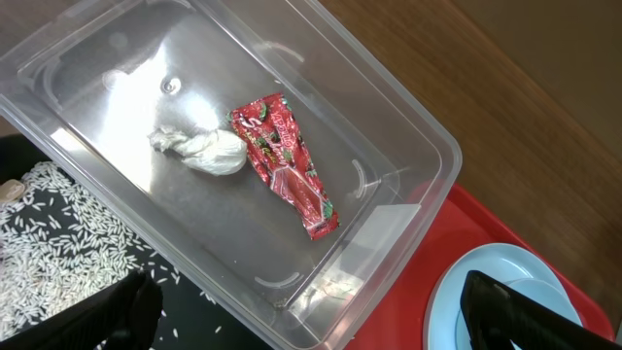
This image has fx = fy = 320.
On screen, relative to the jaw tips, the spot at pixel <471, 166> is higher.
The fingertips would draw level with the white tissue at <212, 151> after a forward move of 0.157 meters.
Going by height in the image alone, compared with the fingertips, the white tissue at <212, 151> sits higher.
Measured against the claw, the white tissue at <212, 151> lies left.
